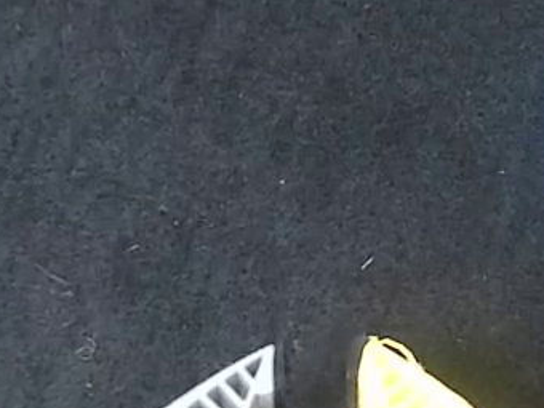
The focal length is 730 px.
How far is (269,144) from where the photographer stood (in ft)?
0.565

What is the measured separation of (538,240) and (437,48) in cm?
5.4

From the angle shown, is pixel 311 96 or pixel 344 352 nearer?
pixel 344 352

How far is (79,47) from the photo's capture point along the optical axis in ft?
0.601

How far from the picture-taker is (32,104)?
0.178 m

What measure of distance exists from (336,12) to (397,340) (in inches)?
3.29

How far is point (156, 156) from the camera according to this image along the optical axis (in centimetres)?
17.2

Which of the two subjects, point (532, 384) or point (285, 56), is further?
point (285, 56)

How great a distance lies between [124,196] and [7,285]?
32mm

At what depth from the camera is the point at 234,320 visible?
15.8cm

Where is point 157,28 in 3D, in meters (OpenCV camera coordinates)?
(-0.028, -0.043, 0.185)

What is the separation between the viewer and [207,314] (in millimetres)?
158

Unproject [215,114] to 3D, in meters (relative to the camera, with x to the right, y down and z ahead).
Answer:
(-0.013, -0.021, 0.176)

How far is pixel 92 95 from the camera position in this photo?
0.178 m

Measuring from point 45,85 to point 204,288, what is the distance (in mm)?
63

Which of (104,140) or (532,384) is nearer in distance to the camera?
(532,384)

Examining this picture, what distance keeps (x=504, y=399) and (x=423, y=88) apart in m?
0.075

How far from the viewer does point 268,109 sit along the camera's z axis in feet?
0.577

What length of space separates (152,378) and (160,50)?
0.079 m

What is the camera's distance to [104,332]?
0.518 ft

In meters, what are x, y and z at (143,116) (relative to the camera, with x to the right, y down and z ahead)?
(-0.030, -0.021, 0.176)
